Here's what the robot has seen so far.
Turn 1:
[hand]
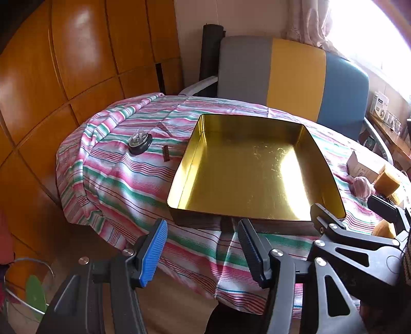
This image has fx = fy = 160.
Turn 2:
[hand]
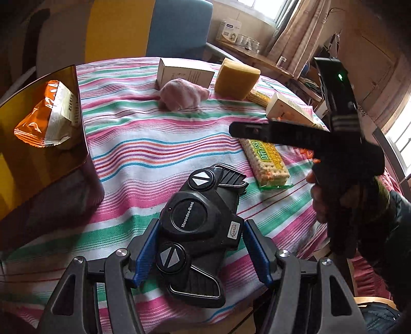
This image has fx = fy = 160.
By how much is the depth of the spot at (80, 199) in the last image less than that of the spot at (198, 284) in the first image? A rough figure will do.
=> 4 inches.
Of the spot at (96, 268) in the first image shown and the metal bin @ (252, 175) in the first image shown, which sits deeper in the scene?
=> The metal bin @ (252, 175) in the first image shown.
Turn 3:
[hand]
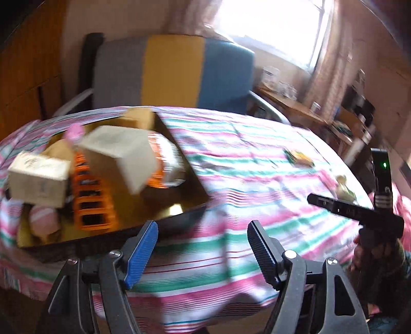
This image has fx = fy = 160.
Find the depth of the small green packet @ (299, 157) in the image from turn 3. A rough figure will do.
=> About 15 inches.
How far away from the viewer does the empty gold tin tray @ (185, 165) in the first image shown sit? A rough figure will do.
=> About 11 inches.
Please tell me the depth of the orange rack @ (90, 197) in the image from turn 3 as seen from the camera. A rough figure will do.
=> About 6 inches.
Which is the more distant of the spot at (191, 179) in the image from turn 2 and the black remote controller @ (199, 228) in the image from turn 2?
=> The spot at (191, 179) in the image from turn 2.
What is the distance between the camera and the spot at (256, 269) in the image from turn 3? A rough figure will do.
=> About 7 inches.
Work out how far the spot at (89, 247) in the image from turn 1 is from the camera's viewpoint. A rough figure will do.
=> About 33 inches.
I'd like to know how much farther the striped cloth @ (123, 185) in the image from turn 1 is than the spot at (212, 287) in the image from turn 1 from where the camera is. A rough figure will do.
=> About 4 inches.
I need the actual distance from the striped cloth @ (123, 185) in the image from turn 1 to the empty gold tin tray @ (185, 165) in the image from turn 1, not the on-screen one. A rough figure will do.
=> About 5 inches.
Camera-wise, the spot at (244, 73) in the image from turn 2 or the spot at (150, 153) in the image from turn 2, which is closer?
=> The spot at (150, 153) in the image from turn 2.
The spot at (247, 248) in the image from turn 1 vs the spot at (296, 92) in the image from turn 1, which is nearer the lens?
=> The spot at (247, 248) in the image from turn 1.
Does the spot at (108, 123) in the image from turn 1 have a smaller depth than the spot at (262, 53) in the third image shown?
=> Yes.
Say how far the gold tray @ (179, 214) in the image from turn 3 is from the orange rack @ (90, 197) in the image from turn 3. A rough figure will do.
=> About 5 inches.
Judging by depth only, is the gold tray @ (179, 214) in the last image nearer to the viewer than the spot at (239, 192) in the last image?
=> Yes.
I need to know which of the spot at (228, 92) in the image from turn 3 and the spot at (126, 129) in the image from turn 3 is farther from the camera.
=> The spot at (228, 92) in the image from turn 3.
